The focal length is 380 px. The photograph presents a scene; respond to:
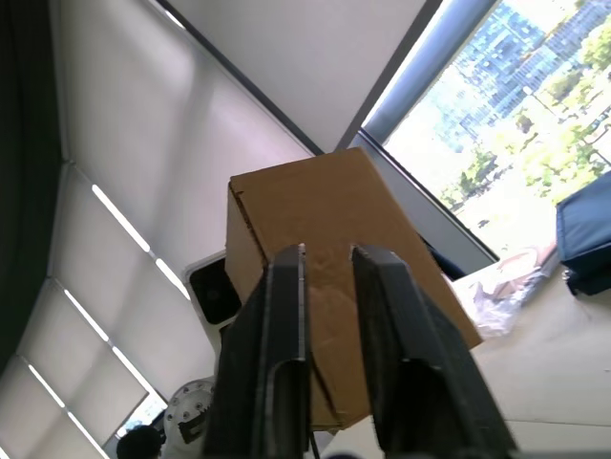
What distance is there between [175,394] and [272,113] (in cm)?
118.6

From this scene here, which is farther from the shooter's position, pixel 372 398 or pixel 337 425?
pixel 337 425

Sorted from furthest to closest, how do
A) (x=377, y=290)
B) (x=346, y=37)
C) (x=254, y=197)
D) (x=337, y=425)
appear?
(x=346, y=37), (x=254, y=197), (x=337, y=425), (x=377, y=290)

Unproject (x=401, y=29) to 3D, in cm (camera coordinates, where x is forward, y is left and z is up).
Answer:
(100.2, -24.9, 53.9)

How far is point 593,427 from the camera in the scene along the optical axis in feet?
1.021

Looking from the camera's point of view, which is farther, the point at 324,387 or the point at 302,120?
the point at 302,120

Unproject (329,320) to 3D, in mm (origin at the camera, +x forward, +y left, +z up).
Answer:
(114, -6, -28)

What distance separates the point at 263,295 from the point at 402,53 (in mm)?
1098

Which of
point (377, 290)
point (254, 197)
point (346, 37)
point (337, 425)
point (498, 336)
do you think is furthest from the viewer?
point (346, 37)

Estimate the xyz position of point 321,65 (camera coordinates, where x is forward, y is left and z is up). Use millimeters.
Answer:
(1172, -36, 513)

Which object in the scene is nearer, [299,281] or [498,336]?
[299,281]

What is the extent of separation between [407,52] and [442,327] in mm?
1095

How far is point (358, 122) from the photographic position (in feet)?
3.901

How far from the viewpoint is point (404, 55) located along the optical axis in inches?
40.10

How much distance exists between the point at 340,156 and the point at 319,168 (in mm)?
12

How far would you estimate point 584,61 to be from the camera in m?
1.129

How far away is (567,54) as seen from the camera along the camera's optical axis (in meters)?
1.135

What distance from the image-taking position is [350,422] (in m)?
0.101

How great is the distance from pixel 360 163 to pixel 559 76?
4.508ft

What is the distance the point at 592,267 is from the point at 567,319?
70 mm

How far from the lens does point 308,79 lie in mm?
1220

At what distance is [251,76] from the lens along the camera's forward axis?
1.338 m

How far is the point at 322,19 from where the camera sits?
43.01 inches
